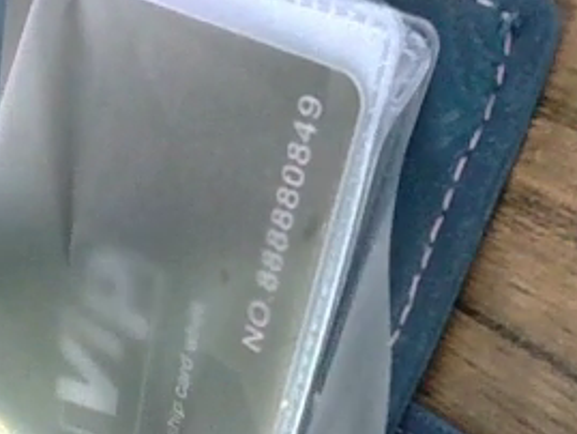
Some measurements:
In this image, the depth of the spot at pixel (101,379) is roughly 10.7 cm.
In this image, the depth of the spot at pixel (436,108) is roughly 8.2 cm.
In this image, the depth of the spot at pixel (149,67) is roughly 9.5 cm.
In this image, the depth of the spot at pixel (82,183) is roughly 10.4 cm.
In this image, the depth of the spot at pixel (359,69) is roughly 7.9 cm.
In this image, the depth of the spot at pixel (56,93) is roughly 10.3 cm.
